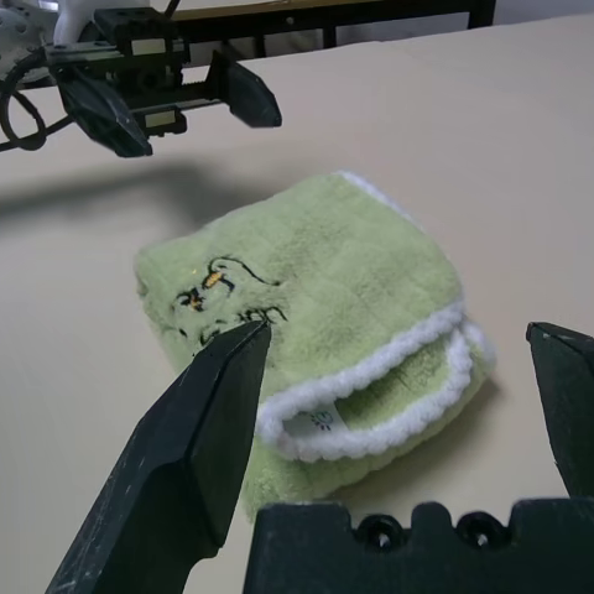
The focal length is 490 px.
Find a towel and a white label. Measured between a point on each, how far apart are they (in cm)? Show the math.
Towel: pixel (379, 358), depth ≈ 19.6 cm
White label: pixel (323, 420), depth ≈ 18.5 cm
Offset across the image ≈ 3.1 cm
Depth offset = 19.6 − 18.5 = 1.1 cm
Distance = √(offset across the image² + depth offset²) = √(3.1² + 1.1²) = 3.3 cm
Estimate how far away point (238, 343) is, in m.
0.110
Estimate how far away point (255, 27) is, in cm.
112.7
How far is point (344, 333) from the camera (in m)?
0.202
